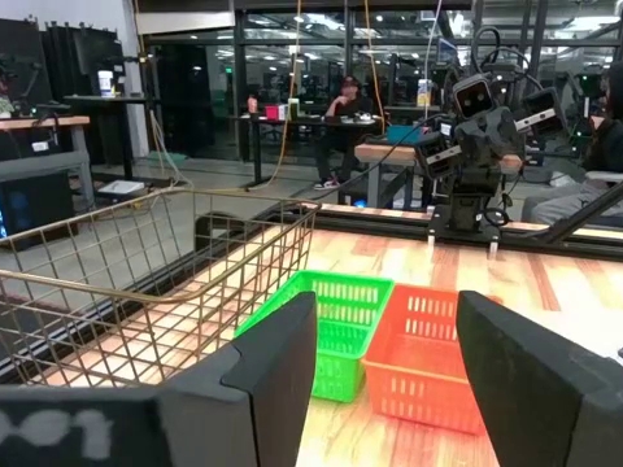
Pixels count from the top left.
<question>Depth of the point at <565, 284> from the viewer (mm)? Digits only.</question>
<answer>582</answer>
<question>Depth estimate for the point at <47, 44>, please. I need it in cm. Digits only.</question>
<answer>395.4</answer>
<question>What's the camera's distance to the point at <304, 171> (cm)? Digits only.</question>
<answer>535.5</answer>
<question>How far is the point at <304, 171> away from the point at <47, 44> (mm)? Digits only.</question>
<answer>2794</answer>
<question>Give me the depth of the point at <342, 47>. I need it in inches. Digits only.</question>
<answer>192.0</answer>
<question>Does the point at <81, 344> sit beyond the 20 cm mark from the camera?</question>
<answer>yes</answer>
